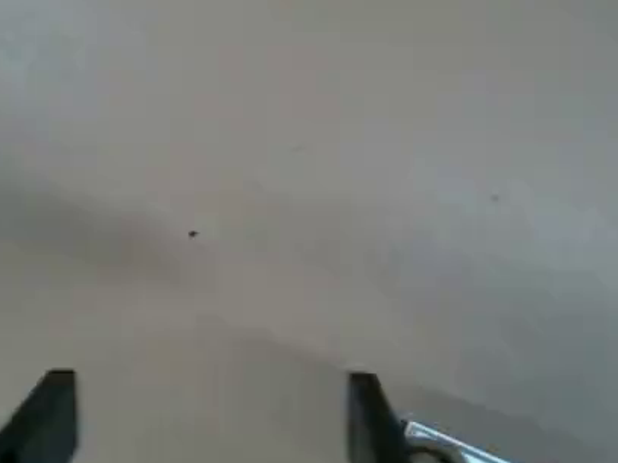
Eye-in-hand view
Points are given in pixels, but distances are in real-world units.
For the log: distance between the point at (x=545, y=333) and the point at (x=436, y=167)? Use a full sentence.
distance from the point at (x=545, y=333) to the point at (x=436, y=167) is roughly 9.7cm

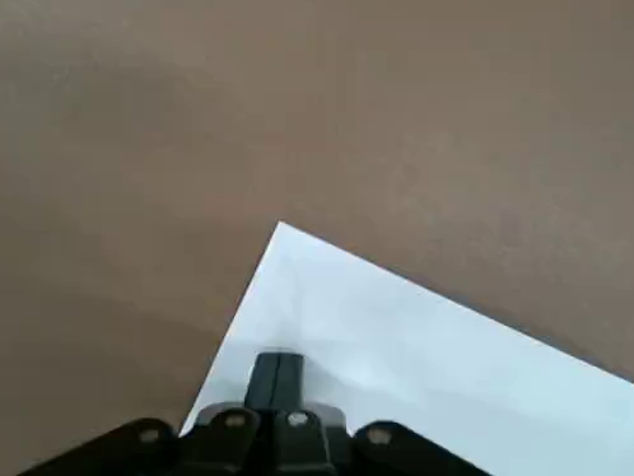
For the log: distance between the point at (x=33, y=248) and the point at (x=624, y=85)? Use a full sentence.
distance from the point at (x=33, y=248) to the point at (x=624, y=85) is roughly 19.2cm

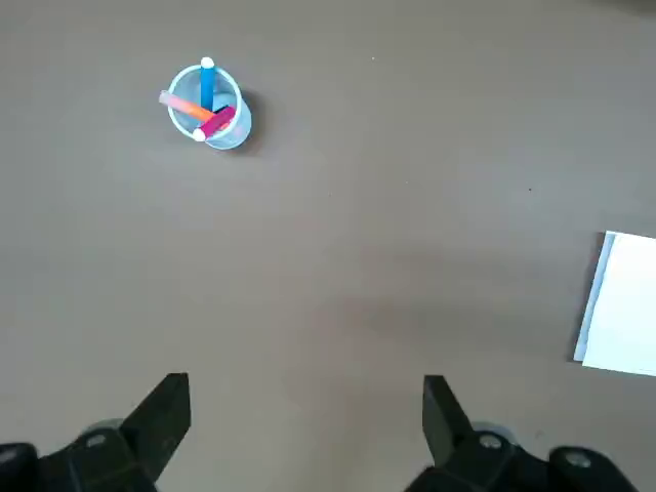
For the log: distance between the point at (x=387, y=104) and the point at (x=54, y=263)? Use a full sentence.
distance from the point at (x=387, y=104) to the point at (x=54, y=263) is roughly 55.8cm

